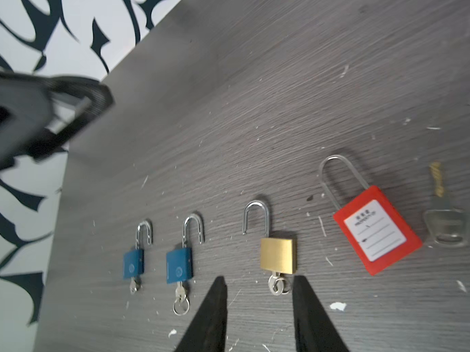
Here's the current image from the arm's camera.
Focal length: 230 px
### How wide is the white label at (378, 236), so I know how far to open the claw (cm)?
2.7 cm.

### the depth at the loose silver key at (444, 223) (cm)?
15.1 cm.

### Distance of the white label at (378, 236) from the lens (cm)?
15.6 cm.

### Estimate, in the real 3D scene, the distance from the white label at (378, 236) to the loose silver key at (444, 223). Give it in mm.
42 mm.

